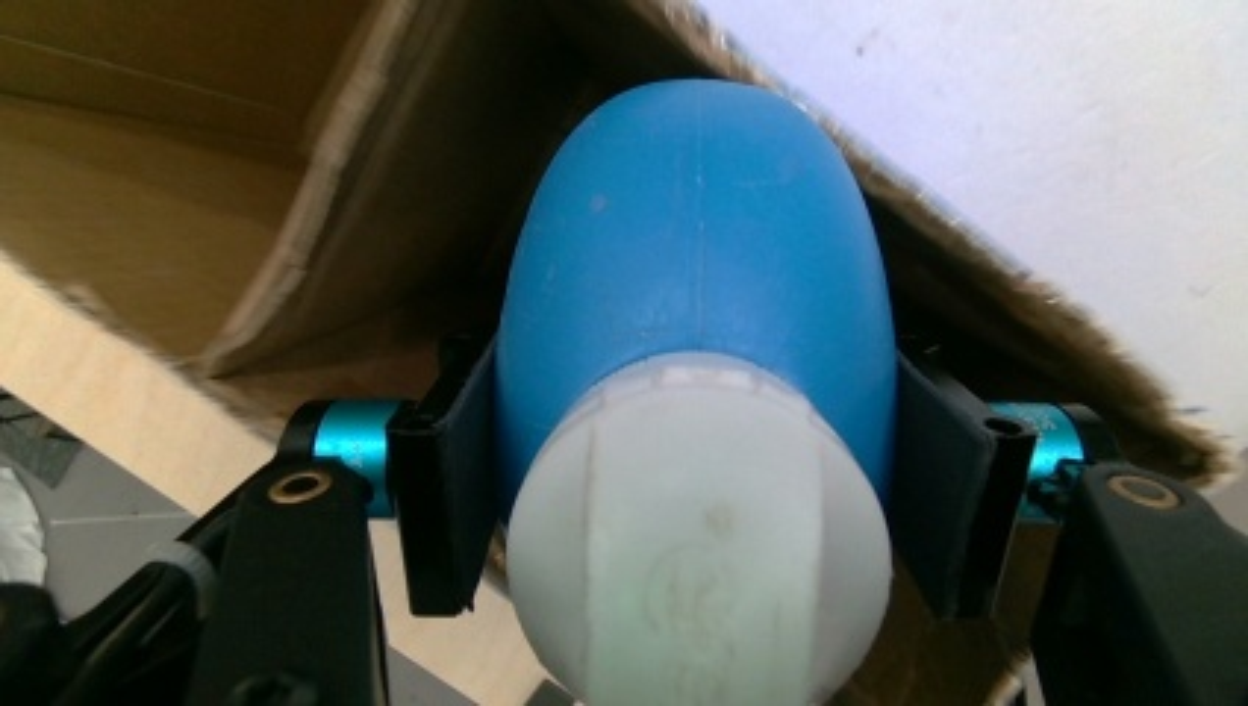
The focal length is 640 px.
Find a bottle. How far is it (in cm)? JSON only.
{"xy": [696, 313], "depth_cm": 7.4}
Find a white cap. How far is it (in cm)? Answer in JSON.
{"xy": [699, 566], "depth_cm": 5.6}
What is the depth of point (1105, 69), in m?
0.231
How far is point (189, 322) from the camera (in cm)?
12.5
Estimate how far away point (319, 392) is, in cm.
13.3
